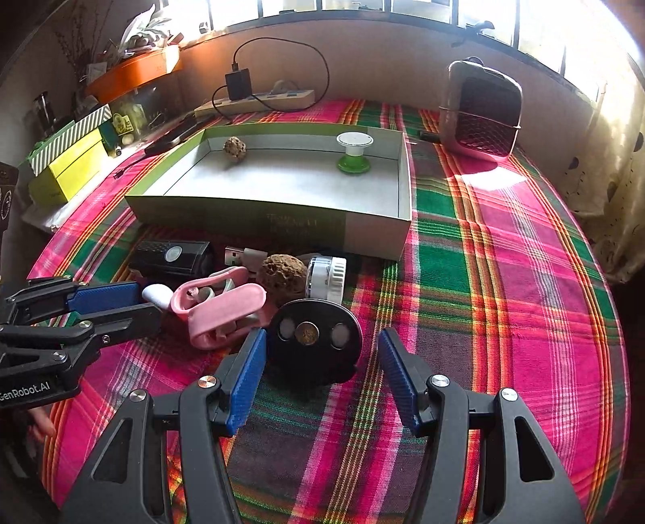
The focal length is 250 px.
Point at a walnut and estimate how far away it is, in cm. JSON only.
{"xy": [281, 275], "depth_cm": 12.4}
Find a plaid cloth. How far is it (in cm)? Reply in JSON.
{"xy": [496, 290], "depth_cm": 14.1}
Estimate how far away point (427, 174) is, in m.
0.230
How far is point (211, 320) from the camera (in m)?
0.112
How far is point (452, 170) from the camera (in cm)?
23.9
